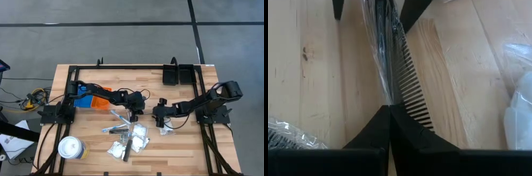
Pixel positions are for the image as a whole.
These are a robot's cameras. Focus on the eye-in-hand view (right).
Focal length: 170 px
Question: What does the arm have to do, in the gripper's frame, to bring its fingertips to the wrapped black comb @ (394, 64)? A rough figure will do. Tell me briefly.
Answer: 0 centimetres right, 3 centimetres up and 1 centimetre forward to get there.

